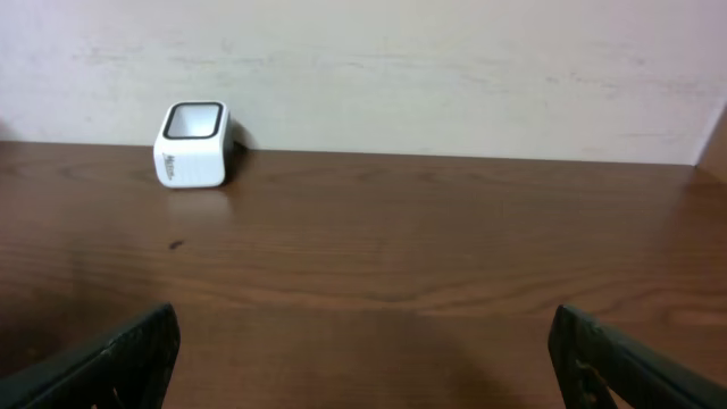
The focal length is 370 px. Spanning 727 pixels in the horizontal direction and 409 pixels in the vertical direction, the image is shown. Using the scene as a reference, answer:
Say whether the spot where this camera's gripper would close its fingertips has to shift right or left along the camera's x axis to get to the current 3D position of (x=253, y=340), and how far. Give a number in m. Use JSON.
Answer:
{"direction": "left", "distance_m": 0.084}

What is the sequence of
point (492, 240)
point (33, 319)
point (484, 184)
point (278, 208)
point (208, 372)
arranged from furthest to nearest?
point (484, 184) → point (278, 208) → point (492, 240) → point (33, 319) → point (208, 372)

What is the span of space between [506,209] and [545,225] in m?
0.050

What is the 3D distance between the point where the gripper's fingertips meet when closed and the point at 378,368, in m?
0.197

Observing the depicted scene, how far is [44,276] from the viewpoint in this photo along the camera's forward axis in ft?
1.130

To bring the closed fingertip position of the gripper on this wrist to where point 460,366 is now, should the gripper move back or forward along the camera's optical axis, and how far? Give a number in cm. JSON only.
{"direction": "forward", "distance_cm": 17.9}

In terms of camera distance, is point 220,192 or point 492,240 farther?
point 220,192

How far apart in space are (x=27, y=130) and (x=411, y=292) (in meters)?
0.701

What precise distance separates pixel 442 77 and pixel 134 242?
0.458m

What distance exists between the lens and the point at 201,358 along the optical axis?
0.274 metres

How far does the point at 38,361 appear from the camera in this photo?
26.8 centimetres

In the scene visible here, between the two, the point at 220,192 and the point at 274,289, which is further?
the point at 220,192

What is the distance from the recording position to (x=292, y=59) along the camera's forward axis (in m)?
0.545

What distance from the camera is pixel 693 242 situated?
0.417 metres

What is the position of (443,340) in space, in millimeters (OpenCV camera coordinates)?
(67, 110, 294)

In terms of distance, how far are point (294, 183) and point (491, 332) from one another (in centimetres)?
32.1

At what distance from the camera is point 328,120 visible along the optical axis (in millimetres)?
590

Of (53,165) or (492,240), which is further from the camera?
(53,165)

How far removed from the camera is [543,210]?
1.543ft

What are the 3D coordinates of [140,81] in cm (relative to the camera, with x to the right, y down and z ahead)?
(-34.2, -18.9, 56.8)

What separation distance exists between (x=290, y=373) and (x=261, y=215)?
219mm

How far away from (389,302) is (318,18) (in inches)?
15.90

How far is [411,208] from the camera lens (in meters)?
0.465

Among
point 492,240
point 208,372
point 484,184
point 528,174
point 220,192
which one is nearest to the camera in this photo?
point 208,372

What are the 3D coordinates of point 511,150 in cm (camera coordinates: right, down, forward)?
(24.9, -8.6, 60.4)

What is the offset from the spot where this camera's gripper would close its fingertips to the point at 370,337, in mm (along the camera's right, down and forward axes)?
(9, 73, 200)

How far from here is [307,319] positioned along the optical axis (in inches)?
12.15
